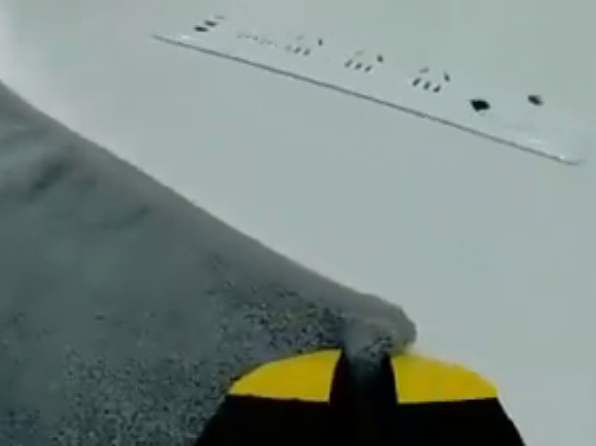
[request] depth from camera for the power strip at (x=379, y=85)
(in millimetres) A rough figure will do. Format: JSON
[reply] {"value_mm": 229}
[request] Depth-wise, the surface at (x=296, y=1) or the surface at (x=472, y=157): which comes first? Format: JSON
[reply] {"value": "surface at (x=472, y=157)"}
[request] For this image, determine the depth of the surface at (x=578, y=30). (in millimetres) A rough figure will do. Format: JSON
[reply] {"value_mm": 268}
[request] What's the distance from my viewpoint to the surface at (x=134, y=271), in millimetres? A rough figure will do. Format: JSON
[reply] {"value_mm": 149}
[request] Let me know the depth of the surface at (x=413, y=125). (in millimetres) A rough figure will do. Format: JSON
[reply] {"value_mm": 204}
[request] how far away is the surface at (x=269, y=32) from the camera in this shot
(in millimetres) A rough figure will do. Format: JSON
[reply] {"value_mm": 283}
